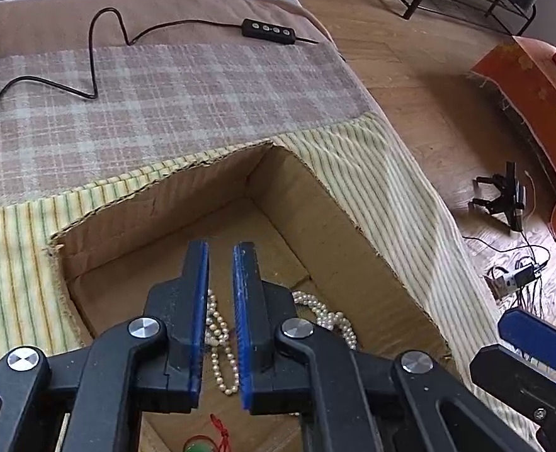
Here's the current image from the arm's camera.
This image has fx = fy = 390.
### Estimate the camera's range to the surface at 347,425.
5.9 cm

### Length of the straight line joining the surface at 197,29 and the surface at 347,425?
42.1 cm

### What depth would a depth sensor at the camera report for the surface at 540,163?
136.4 cm

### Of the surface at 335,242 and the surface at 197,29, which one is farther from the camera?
The surface at 197,29

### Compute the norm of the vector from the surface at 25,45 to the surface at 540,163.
174.4 cm

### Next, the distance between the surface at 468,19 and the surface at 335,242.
241.4 cm

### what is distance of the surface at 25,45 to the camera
27.9 cm

